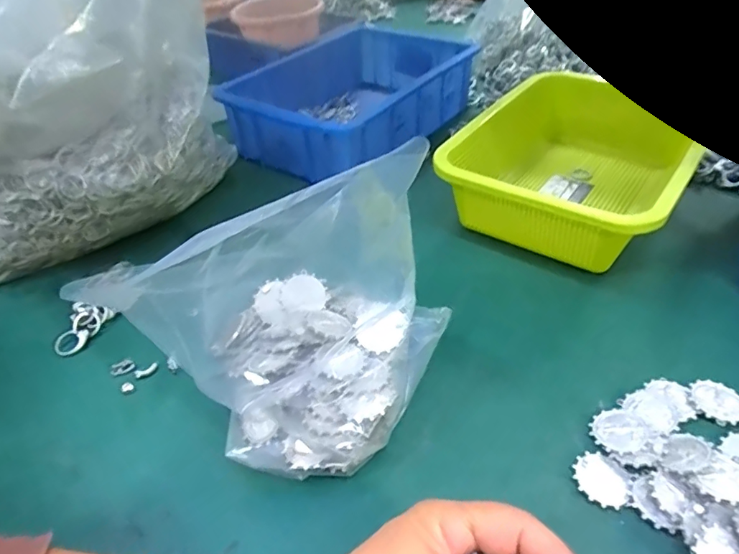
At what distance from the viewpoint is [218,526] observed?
0.285 m

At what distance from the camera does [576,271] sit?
44.0 centimetres

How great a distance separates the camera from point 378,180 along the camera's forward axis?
28.2 centimetres

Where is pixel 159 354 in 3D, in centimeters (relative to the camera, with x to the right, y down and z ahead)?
(-15.8, 5.9, 37.9)

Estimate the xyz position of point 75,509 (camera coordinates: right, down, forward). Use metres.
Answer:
(-0.176, 0.139, 0.301)

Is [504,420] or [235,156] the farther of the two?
[235,156]

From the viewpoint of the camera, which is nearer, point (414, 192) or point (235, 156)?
point (414, 192)

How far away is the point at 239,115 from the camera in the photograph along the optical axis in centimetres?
58.6

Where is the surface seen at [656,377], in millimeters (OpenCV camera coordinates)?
(197, 69, 346)

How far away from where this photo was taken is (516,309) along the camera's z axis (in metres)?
0.408

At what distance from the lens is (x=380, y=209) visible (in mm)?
302

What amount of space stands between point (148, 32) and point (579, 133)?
0.463 metres

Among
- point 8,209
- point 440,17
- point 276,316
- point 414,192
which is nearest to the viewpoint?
point 276,316

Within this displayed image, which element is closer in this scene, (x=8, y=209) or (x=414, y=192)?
(x=8, y=209)

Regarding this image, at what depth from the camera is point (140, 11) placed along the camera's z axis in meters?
0.411

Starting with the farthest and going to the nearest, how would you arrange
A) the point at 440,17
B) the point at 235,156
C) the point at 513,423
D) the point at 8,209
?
the point at 440,17 → the point at 235,156 → the point at 8,209 → the point at 513,423

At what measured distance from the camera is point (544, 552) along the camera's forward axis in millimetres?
195

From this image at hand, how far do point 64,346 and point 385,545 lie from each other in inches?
12.26

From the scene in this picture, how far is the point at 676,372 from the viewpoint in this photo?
1.135ft

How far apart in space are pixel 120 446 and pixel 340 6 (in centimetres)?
95.7

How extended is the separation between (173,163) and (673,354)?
0.424 metres

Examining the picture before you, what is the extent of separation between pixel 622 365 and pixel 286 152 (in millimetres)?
409

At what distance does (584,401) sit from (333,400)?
169 millimetres
